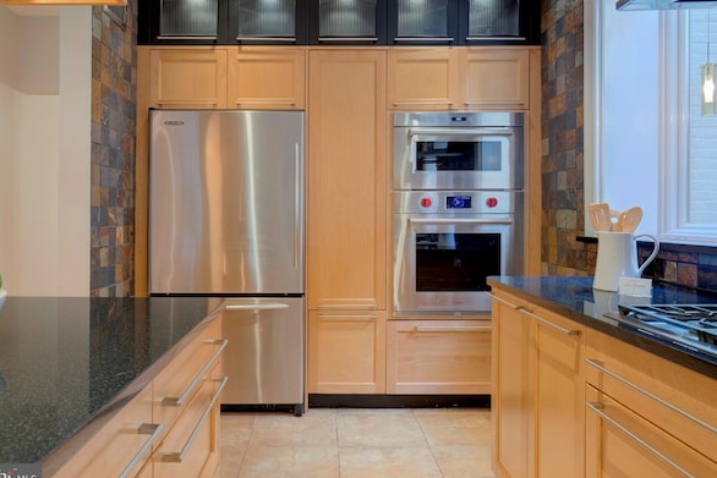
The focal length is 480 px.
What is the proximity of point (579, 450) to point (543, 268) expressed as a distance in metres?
1.67

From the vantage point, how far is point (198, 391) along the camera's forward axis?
4.46 feet

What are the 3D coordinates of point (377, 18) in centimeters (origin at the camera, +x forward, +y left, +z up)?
(297, -12, 138)

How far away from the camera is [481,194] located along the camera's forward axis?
3.00 metres

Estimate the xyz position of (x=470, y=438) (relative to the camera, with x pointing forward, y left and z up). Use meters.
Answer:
(2.67, -0.62, -1.10)

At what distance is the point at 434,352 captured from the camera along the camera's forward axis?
3.02 meters

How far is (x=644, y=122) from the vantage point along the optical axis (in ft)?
7.53

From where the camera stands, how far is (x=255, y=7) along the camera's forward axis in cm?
294

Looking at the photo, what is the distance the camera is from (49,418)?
678mm

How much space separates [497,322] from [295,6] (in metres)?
2.23

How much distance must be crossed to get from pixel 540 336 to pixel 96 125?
7.55 ft

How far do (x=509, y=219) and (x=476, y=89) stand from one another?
2.76 ft

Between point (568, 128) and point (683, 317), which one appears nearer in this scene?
point (683, 317)

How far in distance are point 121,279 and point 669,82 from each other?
3023mm

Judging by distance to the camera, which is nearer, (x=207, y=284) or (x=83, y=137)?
(x=83, y=137)

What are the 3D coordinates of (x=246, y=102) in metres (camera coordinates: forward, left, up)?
(2.94, 0.69, 0.85)

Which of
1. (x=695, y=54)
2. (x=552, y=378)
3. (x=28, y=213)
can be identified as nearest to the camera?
(x=552, y=378)

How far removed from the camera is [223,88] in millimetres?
2937

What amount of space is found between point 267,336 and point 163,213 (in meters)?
0.98

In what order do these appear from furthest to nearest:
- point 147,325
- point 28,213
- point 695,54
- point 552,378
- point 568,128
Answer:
1. point 28,213
2. point 568,128
3. point 695,54
4. point 552,378
5. point 147,325

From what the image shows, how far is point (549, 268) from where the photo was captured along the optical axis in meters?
2.89

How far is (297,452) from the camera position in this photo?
2.49 meters

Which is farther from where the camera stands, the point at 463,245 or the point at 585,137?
the point at 463,245
